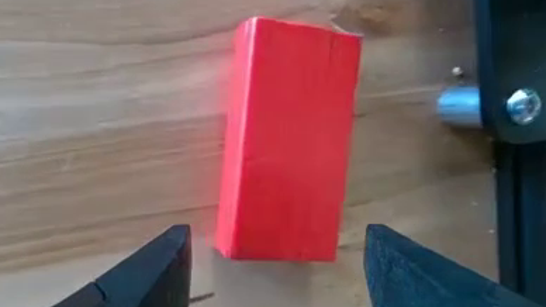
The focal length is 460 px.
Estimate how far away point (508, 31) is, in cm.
12.1
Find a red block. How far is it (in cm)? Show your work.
Pixel: (290, 140)
Opposite edges: (272, 259), (300, 23)
Span in pixels = √((300 - 272)² + (259 - 23)²) = 238 px
Real span ≈ 6.1 cm
Depth = focal length · real span / span in pixels = 460 · 6.1 / 238 = 11.8 cm
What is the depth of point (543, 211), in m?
0.14
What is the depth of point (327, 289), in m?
0.14
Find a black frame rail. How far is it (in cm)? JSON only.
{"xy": [542, 120], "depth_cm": 12.7}
